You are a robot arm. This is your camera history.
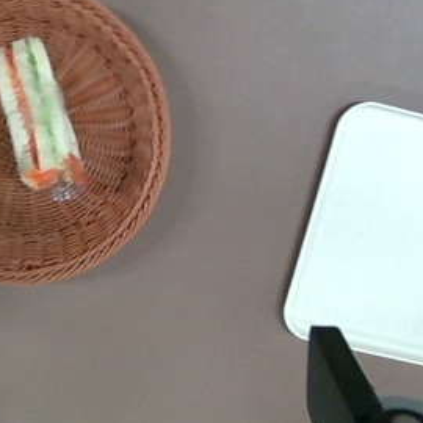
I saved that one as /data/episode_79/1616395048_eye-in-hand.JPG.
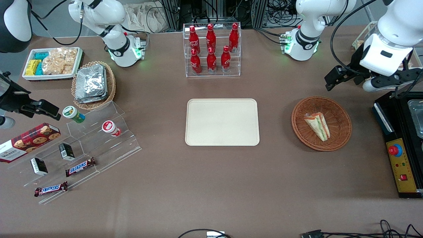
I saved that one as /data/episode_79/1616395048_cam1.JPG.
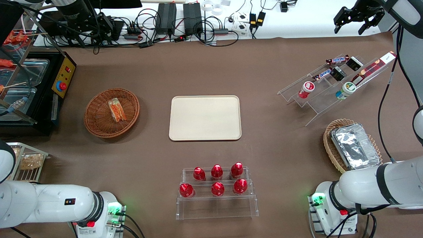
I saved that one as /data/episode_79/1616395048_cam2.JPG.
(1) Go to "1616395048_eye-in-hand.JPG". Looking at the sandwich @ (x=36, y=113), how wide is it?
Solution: 2.0 inches
